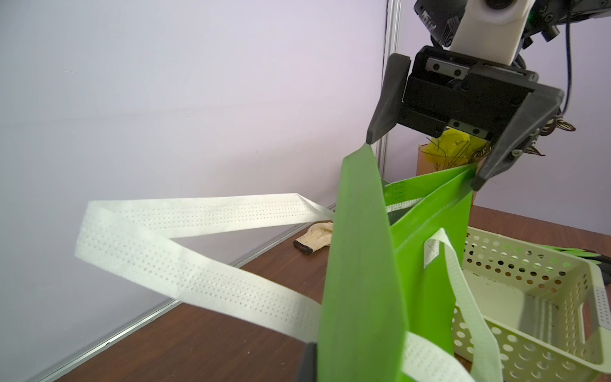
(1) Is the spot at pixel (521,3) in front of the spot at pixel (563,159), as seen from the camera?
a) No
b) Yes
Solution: b
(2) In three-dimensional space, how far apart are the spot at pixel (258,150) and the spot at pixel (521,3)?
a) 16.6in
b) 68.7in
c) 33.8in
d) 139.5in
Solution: a
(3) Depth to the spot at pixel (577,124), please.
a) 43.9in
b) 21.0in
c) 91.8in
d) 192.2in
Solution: b
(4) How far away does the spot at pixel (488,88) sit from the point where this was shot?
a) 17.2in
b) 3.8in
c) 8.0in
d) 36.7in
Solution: c
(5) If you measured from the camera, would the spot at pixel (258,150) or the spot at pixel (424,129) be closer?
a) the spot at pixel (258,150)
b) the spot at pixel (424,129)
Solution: b
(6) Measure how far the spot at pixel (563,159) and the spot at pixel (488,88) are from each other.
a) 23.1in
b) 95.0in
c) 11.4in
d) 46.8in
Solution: a
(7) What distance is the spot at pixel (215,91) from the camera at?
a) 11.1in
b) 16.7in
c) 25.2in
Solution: b
